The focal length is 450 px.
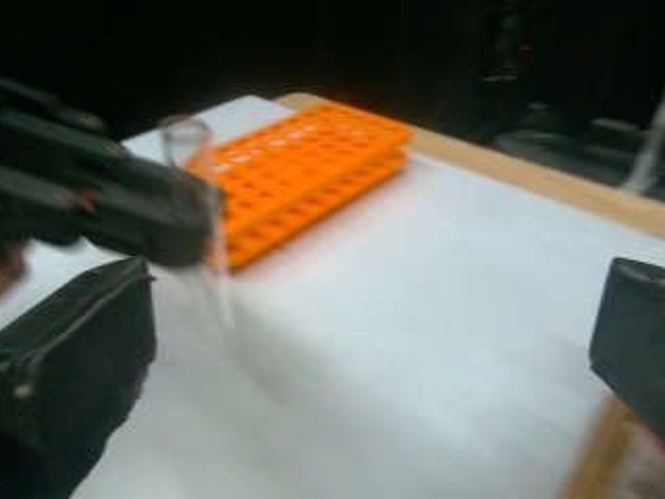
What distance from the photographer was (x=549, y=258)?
36.1cm

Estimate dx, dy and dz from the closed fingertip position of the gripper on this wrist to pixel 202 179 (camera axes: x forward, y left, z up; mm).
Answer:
(41, 51, 30)

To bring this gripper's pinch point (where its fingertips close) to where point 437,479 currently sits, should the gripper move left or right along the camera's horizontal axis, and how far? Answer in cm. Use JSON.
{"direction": "right", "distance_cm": 4.6}

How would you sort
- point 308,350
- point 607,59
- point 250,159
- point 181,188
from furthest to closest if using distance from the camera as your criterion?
point 607,59 > point 250,159 > point 308,350 > point 181,188

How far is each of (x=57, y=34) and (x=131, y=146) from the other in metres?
0.578

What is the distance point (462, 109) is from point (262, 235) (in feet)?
4.732

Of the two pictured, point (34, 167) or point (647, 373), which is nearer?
point (647, 373)

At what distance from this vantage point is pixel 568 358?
0.285m

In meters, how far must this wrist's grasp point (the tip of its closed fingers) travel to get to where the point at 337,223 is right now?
0.297

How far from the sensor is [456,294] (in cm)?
33.4

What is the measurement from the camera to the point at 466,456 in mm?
238

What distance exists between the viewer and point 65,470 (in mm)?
62

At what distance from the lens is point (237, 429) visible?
255mm

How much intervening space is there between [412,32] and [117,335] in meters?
1.684

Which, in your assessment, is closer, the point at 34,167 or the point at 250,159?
the point at 34,167

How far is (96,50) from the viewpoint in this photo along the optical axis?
99.8 cm

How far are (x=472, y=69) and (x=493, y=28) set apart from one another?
0.922 ft

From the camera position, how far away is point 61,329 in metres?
0.062

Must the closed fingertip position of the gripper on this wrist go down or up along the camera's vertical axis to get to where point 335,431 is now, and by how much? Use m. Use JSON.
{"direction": "down", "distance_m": 0.095}

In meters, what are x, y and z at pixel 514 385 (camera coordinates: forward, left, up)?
(0.271, -0.108, -0.081)

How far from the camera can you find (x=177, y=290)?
1.138ft

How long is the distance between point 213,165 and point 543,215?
0.341 metres

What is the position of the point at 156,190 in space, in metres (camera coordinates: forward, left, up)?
(0.167, 0.065, 0.022)

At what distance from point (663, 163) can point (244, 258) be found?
6.206 feet

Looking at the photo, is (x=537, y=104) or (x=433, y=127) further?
(x=537, y=104)

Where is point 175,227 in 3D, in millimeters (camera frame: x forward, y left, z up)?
(149, 52, 7)

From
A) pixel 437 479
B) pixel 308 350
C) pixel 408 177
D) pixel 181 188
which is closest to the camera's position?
pixel 181 188
